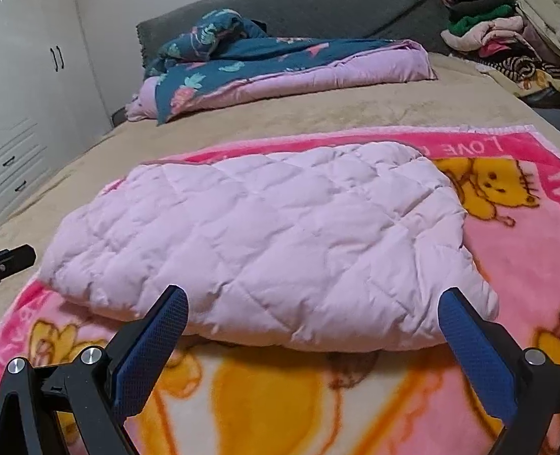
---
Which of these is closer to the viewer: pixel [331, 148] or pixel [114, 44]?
Pixel [331, 148], by the look of it.

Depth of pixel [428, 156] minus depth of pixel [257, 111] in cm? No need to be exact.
Looks like -54 cm.

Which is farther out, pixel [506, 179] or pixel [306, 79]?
Pixel [306, 79] is deeper.

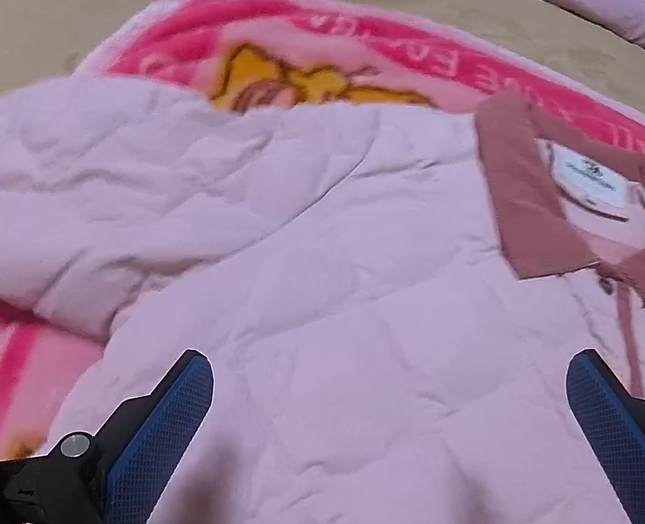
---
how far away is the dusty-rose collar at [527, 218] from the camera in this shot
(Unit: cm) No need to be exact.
It's about 27 cm away.

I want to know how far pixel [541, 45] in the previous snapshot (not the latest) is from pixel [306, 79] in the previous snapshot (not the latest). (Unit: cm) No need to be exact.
I'd say 120 cm.

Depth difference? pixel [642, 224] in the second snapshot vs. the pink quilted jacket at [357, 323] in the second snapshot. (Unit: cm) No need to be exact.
10 cm farther.

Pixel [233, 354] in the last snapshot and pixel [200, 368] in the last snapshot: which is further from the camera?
pixel [233, 354] in the last snapshot

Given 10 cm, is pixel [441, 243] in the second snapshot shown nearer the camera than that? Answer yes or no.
No.

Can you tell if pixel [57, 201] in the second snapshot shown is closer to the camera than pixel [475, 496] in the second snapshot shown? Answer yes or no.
No.

